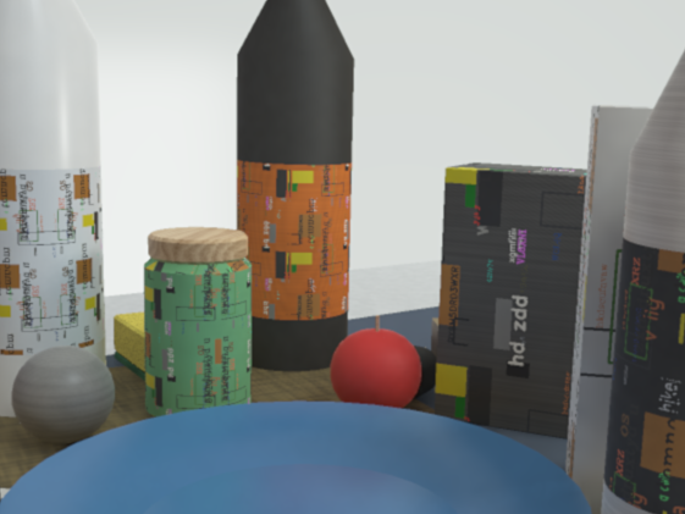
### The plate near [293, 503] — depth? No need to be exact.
Its depth is about 47 cm.

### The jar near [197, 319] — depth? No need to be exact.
Its depth is about 57 cm.

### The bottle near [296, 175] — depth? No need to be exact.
Its depth is about 69 cm.

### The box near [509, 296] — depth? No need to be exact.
Its depth is about 58 cm.

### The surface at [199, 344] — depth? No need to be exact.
Its depth is about 57 cm.

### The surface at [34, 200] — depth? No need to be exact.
Its depth is about 58 cm.

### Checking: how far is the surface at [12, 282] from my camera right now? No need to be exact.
Approximately 59 cm.

